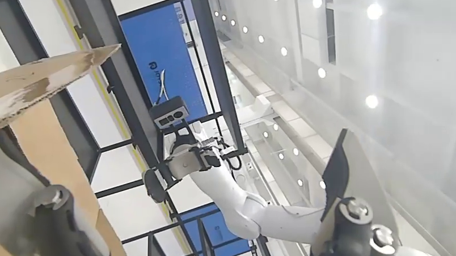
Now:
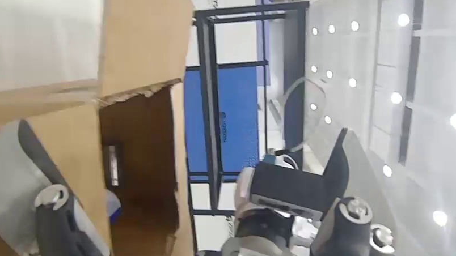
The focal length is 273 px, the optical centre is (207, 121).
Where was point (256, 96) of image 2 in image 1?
[182, 34]
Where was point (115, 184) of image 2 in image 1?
hidden
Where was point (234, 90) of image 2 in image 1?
[158, 36]
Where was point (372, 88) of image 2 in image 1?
out of view
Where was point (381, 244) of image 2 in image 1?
on the gripper
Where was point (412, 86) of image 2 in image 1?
out of view
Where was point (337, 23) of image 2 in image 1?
out of view
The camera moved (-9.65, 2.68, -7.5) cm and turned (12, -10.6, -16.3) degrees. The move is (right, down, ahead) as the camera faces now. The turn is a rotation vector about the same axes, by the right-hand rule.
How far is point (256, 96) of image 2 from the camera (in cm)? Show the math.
In image 1: (182, 34)
Lens distortion: small
With the camera's turn undone = (182, 34) rotated by (-12, 10.6, 16.3) degrees = (249, 97)
Parallax in x = 249 - 256 = -7 px, too small to triangulate
Depth ≈ 316.4 cm
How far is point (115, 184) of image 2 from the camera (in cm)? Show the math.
In image 1: hidden, so can't triangulate
Depth ≈ 49.2 cm
